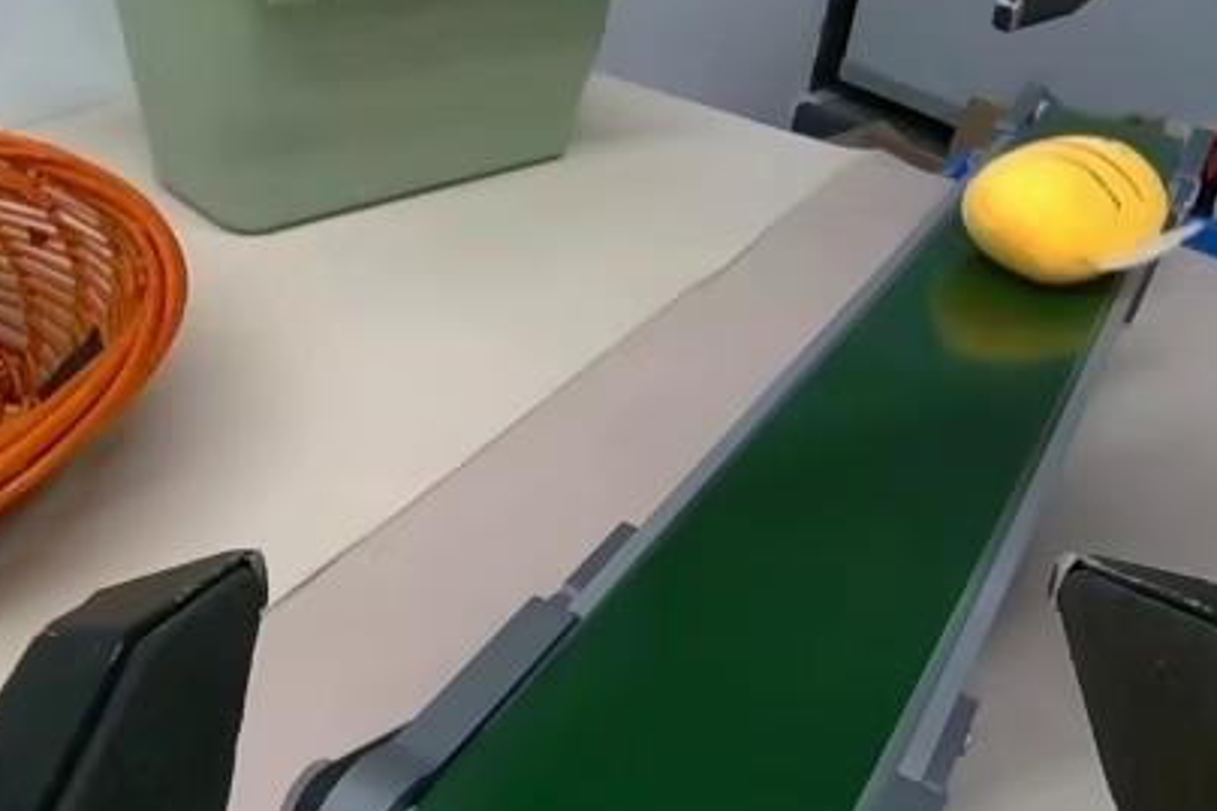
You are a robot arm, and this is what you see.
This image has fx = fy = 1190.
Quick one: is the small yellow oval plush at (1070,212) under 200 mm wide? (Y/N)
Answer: Y
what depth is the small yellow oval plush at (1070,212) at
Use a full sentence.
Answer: In this image, the depth of the small yellow oval plush at (1070,212) is roughly 457 mm.
